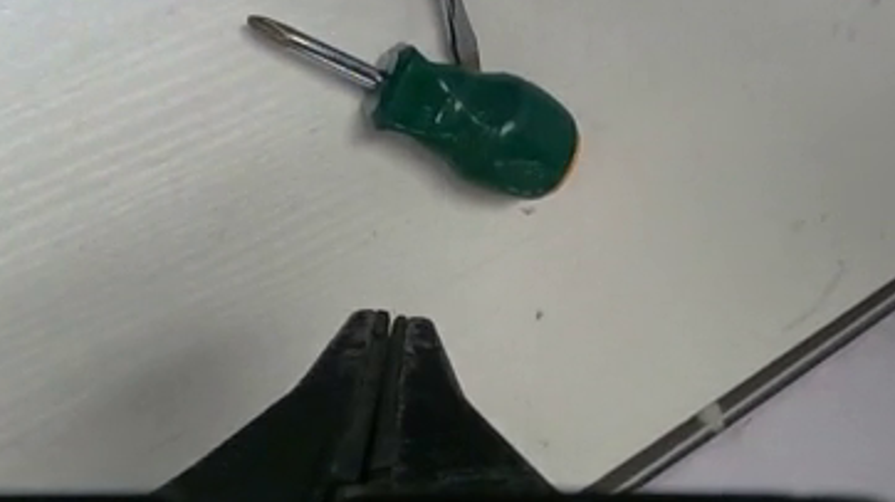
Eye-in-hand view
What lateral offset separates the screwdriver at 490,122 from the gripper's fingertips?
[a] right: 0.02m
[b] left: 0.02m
a

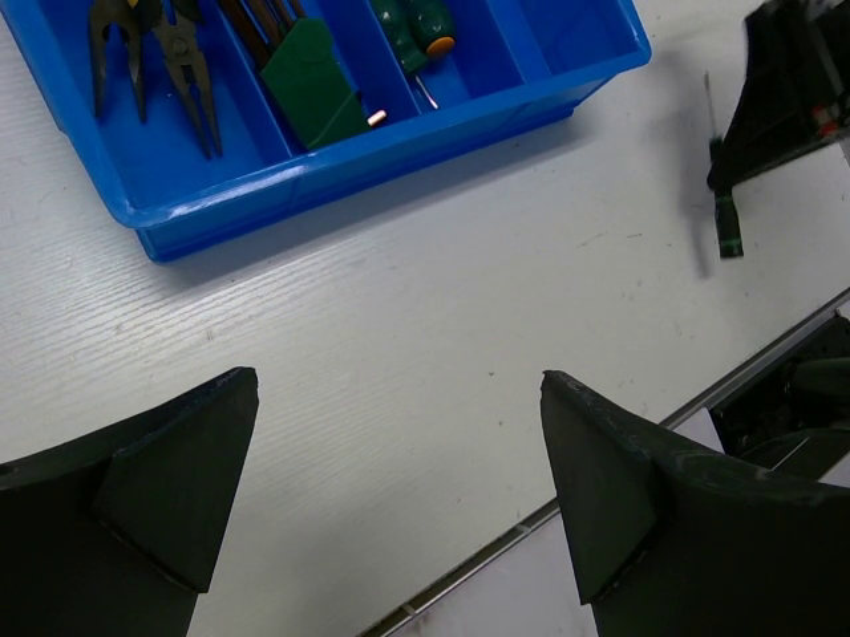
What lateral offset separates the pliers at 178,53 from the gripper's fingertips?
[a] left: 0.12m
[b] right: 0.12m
a

